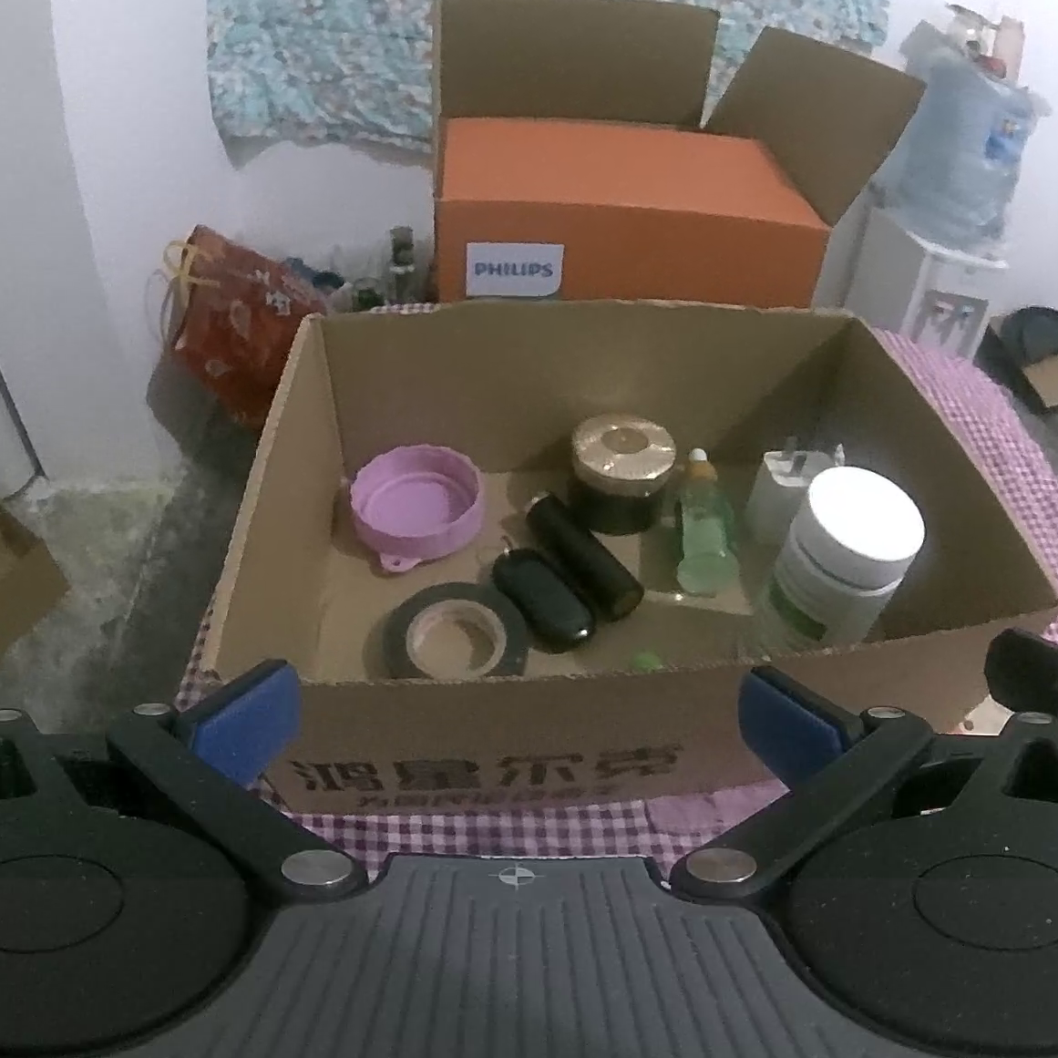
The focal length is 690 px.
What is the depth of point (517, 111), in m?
0.88
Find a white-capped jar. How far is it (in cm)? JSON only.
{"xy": [841, 556], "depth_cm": 22.6}
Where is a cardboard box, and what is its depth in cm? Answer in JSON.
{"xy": [481, 761], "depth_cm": 22.6}
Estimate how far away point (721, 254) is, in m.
0.65
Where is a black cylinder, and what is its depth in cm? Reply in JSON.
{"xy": [586, 558], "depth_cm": 33.2}
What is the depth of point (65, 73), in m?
0.58
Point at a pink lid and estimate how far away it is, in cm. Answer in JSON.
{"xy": [416, 506], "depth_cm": 36.4}
